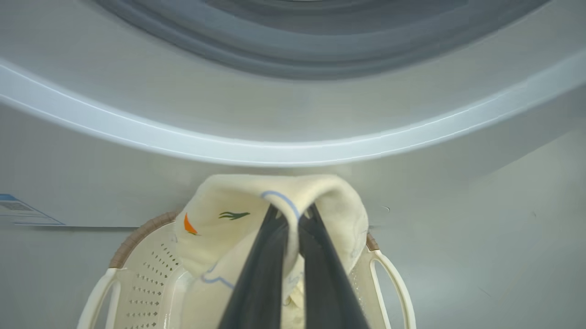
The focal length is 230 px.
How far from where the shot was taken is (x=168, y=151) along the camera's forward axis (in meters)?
0.166

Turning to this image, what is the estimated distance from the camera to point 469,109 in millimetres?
180

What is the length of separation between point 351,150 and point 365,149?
0.012 meters

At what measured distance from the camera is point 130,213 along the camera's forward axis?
0.238m

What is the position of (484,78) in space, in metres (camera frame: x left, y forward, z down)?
(-0.142, 0.162, -0.059)

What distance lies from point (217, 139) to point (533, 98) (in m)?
0.247

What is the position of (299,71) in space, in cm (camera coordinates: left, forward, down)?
(-0.4, 13.6, -5.3)

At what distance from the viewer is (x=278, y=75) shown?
0.137 m

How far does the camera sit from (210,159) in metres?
0.181

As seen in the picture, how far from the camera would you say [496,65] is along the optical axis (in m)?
0.152

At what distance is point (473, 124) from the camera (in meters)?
0.183

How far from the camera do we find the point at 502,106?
0.562ft

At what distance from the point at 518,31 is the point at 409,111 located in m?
0.080

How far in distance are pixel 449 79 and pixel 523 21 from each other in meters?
0.050

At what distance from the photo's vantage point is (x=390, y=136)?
0.202 metres

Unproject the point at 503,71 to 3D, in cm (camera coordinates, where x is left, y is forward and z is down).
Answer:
(-15.3, 15.7, -6.3)

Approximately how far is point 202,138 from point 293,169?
8.1 cm
